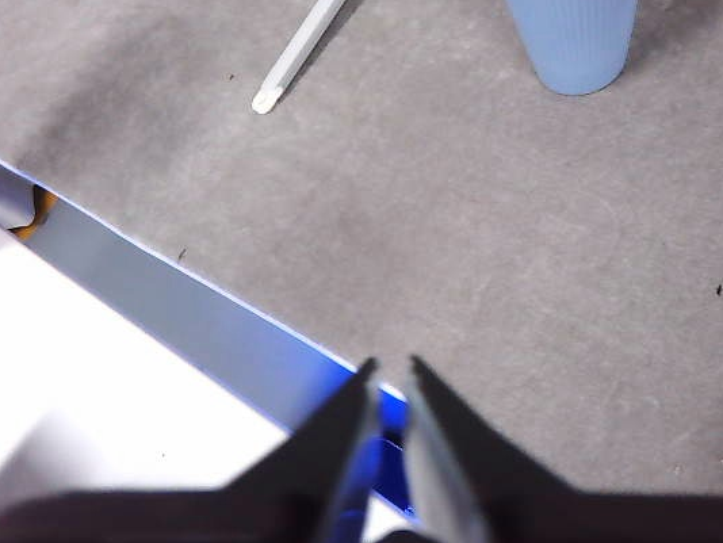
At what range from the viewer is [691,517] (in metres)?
0.050

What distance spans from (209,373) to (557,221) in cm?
24.6

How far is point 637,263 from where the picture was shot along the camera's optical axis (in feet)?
1.075

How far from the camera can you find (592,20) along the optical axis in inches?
12.13

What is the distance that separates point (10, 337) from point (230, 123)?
23.6cm

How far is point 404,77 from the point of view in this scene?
437 mm

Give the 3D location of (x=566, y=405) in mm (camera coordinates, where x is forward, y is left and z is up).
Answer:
(316, -107, -70)

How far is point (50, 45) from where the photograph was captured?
620mm

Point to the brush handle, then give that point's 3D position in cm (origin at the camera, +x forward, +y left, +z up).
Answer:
(317, 26), at (47.7, 3.4, 19.2)

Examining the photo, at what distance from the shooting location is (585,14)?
0.990 feet

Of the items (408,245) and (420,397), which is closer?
(420,397)

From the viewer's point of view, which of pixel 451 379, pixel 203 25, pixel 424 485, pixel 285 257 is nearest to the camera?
pixel 424 485

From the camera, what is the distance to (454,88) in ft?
1.368

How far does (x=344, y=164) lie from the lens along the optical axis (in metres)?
0.429

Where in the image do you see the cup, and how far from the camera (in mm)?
(570, 6), 296 mm

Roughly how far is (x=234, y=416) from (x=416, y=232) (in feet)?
0.530

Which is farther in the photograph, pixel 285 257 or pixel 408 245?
pixel 285 257

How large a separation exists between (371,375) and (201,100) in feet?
1.461

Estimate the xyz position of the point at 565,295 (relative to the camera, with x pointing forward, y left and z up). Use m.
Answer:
(0.336, -0.114, -0.014)
